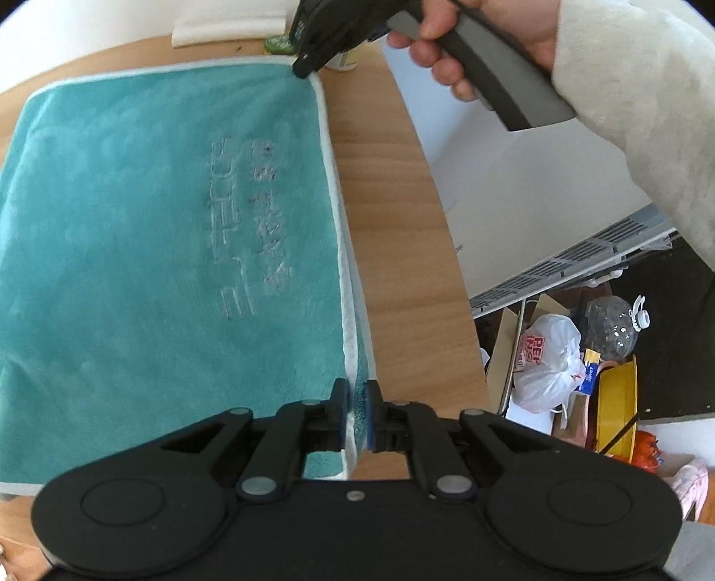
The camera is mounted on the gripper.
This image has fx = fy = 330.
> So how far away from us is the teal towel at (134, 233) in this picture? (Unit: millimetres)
189
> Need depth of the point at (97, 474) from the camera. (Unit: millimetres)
48
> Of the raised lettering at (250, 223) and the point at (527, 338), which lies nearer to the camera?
raised lettering at (250, 223)
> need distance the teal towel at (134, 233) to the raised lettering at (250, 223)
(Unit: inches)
3.3
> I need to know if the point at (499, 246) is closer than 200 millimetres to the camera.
no
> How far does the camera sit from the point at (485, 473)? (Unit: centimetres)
6.9
